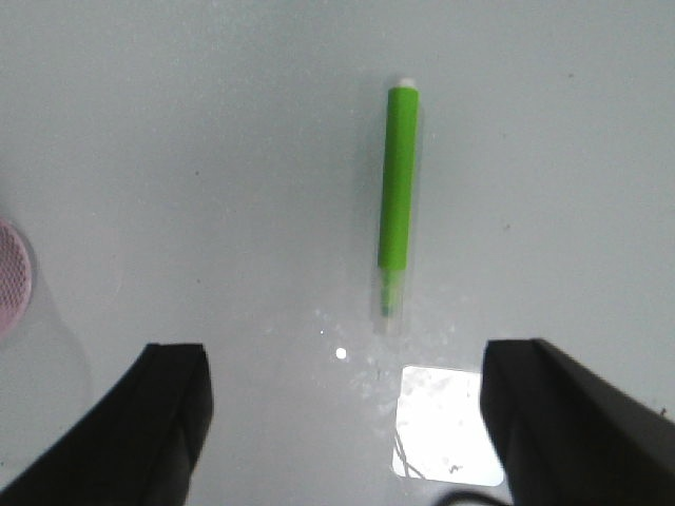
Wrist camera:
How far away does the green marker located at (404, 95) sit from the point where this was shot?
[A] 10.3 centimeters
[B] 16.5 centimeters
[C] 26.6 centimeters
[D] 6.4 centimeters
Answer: [C]
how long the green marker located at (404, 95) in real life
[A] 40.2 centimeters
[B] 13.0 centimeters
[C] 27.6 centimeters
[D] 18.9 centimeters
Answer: [B]
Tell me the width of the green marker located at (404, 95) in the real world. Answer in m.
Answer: 0.015 meters
